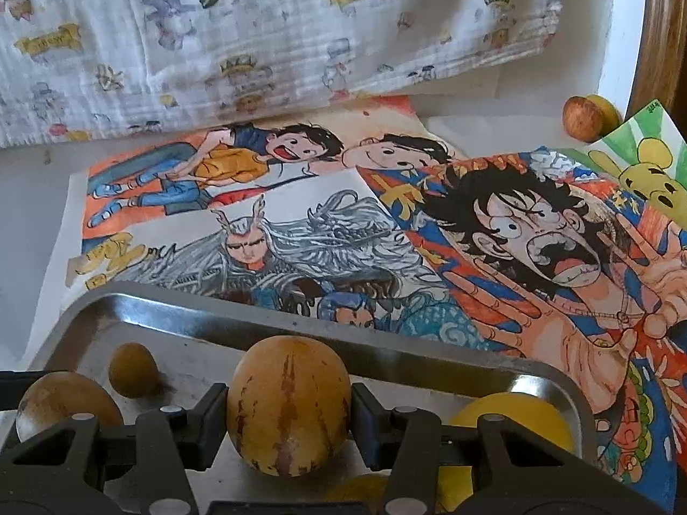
Compared to 0.02 m, is the yellow-tan striped oval fruit @ column 288, row 395 wider? Reply YES or NO.
=> YES
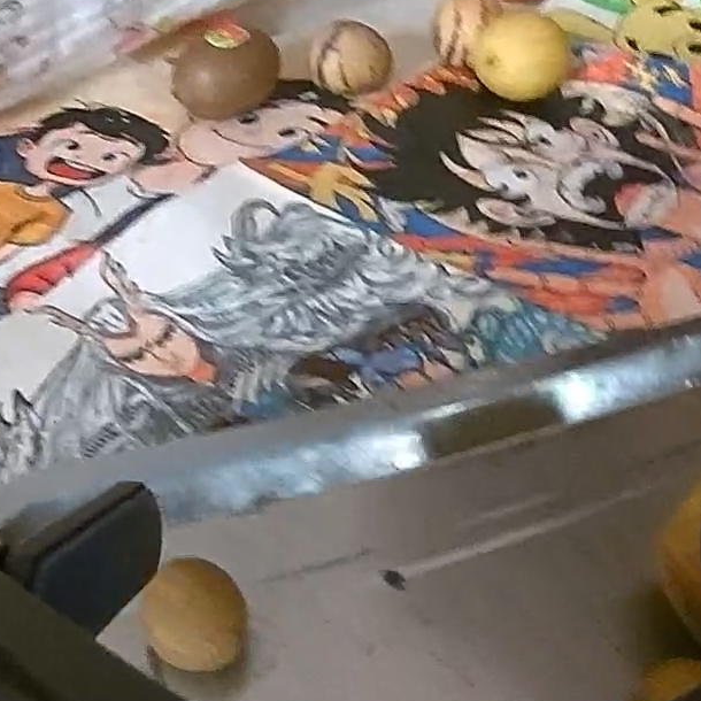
Compared to 0.025 m, is the yellow fruit @ column 523, row 54 wider? Reply YES or NO.
=> YES
